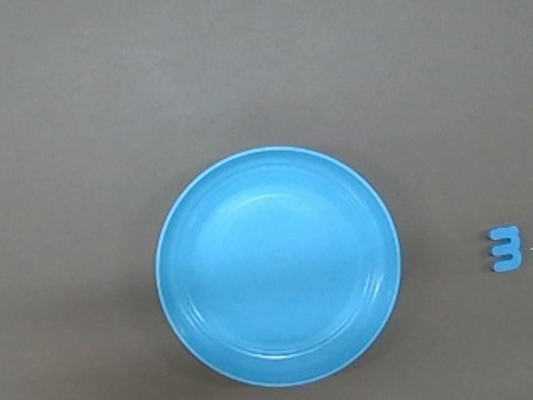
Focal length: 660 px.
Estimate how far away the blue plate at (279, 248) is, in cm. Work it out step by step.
Actual size: about 19.7 cm
Edges: (156, 266), (398, 266)
Size in the image = 398 - 156 = 242 px
Distance = focal length * actual size / size in the image = 660 * 19.7 / 242 = 53.7 cm
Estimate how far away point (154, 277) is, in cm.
55.8
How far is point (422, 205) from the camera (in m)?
0.543
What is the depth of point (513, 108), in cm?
53.3
